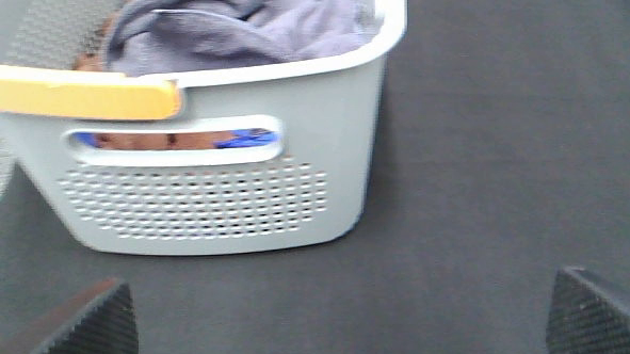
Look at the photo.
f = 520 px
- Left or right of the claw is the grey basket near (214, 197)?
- Pretty sure it's left.
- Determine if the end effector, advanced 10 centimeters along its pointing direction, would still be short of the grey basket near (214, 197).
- Yes.
